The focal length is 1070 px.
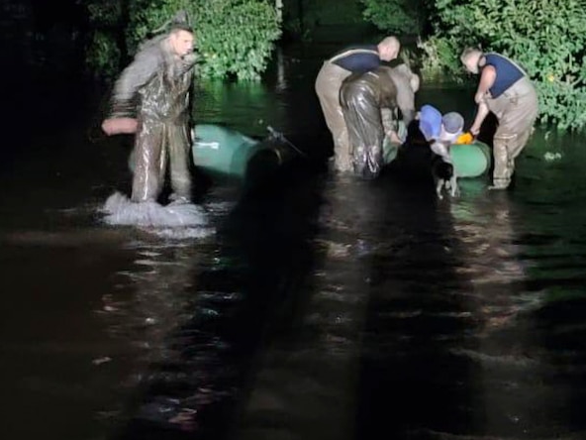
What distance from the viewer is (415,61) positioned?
26892 millimetres

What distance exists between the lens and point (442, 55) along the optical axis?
23625 millimetres

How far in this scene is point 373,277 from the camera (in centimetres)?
841

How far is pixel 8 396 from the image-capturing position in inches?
241

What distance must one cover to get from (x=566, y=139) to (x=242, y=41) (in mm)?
10641

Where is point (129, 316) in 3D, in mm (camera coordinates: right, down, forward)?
(-1140, 671, 7480)

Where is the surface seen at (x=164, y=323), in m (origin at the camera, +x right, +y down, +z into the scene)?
(-0.88, 0.71, 7.34)

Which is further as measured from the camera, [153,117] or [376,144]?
[376,144]

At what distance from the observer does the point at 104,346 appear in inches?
272

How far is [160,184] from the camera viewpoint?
1055 cm

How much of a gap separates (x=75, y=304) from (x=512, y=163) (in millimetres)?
6044

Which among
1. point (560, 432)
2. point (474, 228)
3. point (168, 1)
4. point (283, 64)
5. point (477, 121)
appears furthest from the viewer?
point (283, 64)

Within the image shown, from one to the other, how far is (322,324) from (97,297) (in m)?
1.75

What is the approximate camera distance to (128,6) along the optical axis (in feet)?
84.2

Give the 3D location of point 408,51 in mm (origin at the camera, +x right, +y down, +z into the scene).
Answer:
(3286, -4810, 30362)

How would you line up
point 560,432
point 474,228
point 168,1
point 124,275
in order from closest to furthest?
1. point 560,432
2. point 124,275
3. point 474,228
4. point 168,1

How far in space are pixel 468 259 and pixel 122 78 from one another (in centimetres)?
365

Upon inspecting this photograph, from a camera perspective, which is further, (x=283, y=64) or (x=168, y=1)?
(x=283, y=64)

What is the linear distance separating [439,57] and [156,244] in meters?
16.0

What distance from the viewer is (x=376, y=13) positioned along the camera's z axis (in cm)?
4047

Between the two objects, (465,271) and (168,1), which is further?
(168,1)

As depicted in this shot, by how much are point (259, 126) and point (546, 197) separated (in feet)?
21.2

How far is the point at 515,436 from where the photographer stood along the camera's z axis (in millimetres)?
5540
